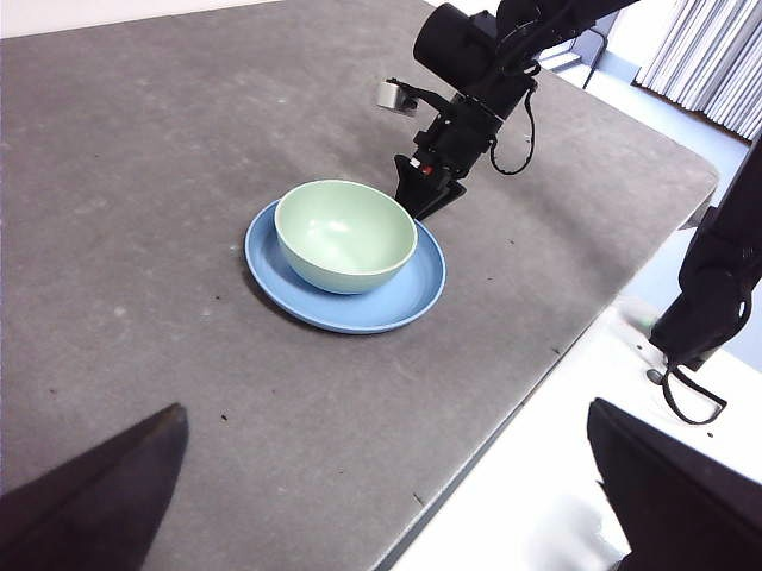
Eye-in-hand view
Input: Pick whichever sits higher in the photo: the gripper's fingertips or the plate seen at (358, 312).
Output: The plate seen at (358, 312).
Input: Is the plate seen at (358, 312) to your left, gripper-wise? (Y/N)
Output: Y.
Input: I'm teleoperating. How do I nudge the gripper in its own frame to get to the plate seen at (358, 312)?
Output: Left: 3.0 cm, down: 13.0 cm, forward: 36.3 cm.
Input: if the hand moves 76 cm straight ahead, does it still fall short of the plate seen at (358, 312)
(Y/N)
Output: N.
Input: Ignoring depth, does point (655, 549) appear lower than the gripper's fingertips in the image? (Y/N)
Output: Y.
